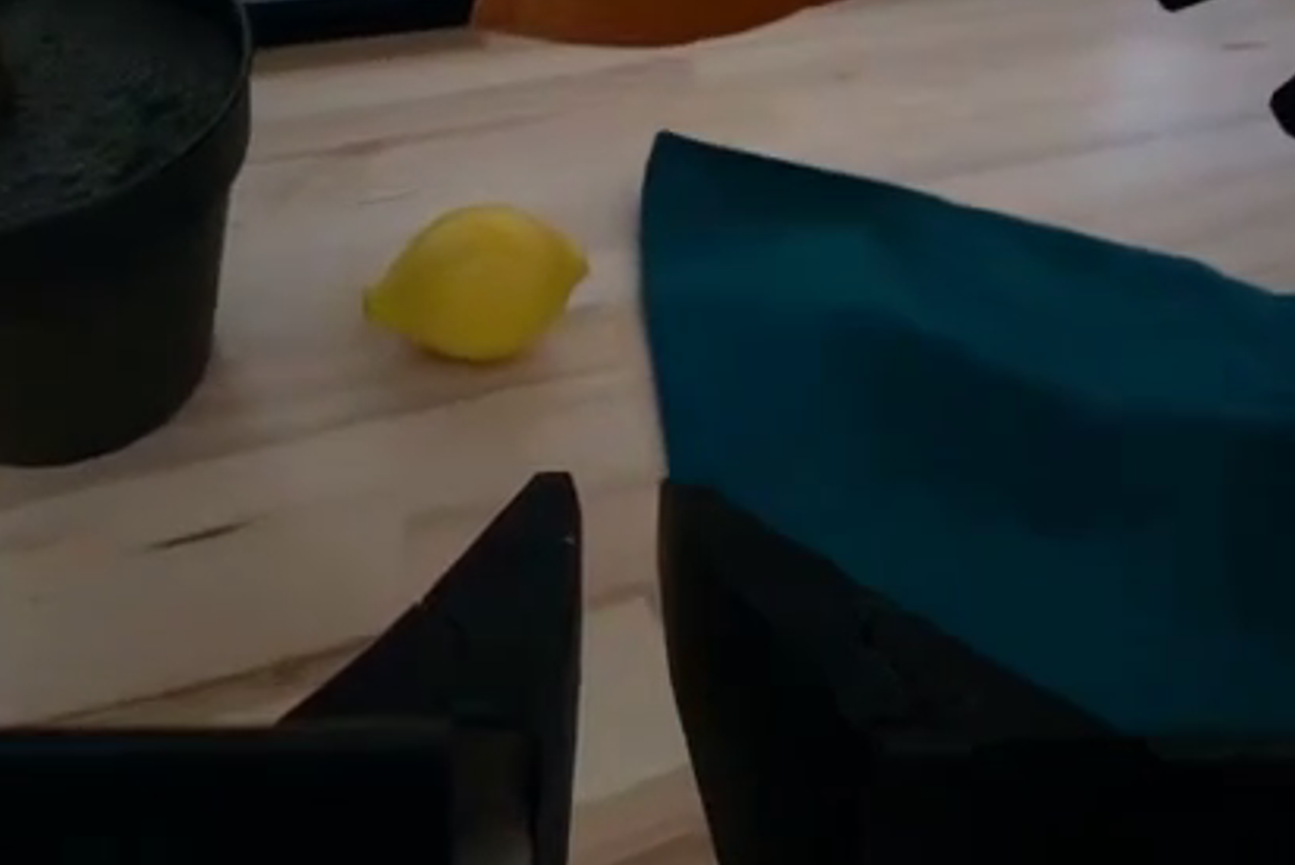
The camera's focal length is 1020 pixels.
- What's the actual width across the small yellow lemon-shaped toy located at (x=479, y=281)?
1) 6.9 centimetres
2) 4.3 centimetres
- 2
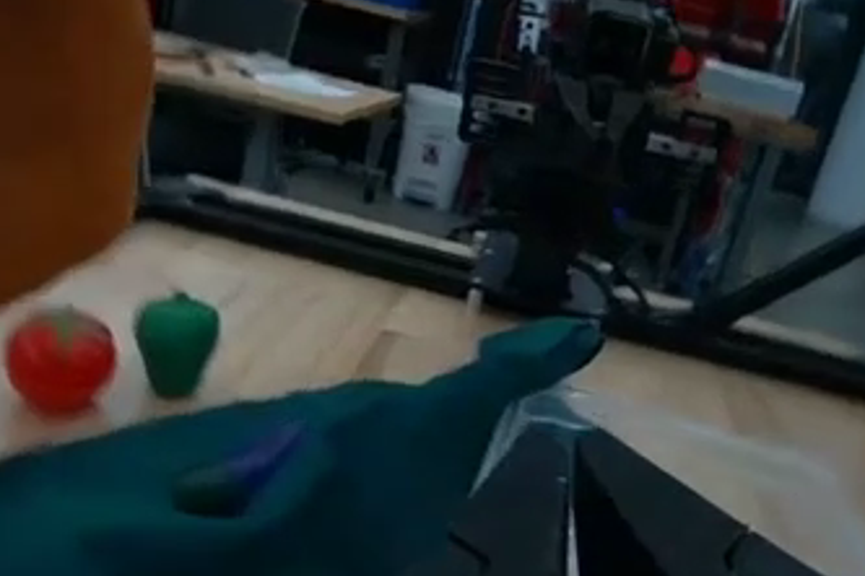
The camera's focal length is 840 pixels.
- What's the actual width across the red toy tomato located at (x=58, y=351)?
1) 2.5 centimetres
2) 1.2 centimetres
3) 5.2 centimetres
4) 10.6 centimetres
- 3
